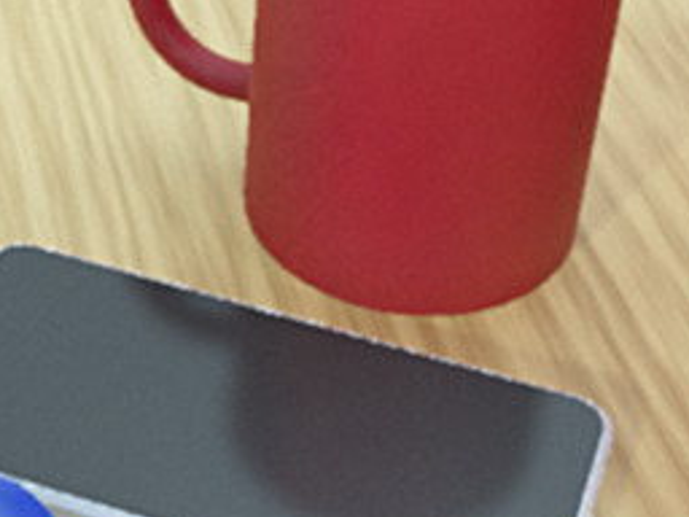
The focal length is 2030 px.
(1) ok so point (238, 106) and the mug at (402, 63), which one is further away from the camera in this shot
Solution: Point (238, 106).
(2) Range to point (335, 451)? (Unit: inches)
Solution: 16.7 in.
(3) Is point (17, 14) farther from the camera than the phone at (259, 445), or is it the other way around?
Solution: Point (17, 14).
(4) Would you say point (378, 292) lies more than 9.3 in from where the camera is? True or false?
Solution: True.
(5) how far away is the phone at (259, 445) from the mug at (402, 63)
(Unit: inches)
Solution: 3.3 in.
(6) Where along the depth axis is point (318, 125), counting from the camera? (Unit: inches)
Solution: 17.5 in.
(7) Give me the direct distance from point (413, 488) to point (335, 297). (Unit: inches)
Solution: 2.6 in.
